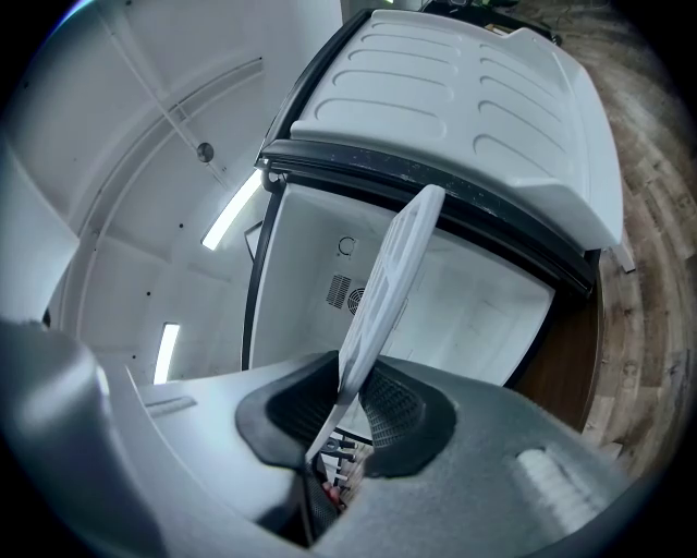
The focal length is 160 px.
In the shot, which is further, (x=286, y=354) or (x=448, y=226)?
(x=286, y=354)

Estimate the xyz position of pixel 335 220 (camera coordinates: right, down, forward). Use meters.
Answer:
(-0.029, -0.120, 0.356)

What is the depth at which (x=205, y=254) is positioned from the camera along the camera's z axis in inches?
81.55

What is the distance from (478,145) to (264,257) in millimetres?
289

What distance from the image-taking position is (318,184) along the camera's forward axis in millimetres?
193

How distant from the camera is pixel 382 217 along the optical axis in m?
0.186

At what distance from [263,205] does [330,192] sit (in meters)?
3.223

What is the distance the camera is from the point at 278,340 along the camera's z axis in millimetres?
332

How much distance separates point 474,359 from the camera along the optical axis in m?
0.292

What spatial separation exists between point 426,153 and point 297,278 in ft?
0.962

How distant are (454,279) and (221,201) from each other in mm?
2916

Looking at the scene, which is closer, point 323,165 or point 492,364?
point 323,165

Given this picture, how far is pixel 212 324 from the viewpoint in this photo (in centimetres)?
260.7

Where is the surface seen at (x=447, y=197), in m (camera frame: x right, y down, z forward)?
(0.081, -0.063, 0.117)

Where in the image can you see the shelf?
(391,273)

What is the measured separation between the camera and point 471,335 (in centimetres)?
31.9

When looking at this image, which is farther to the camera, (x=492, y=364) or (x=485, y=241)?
(x=492, y=364)

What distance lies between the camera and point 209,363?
2709 millimetres
